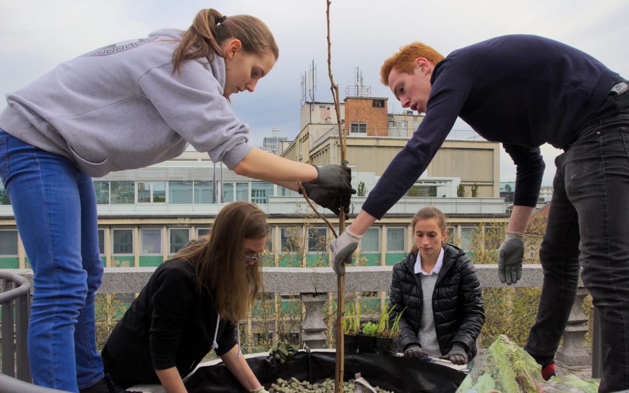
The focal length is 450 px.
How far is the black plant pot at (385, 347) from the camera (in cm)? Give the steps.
Edges: (375, 346), (398, 346)
Physical span: about 12.3 cm
Span in the image = 398 - 375 = 23 px
Distance = focal length * physical span / span in the image = 450 * 12.3 / 23 = 240.7 cm
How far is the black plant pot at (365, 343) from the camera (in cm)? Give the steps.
Edges: (356, 343), (375, 343)
Physical span: about 10.3 cm
Span in the image = 375 - 356 = 19 px
Distance = focal length * physical span / span in the image = 450 * 10.3 / 19 = 243.9 cm
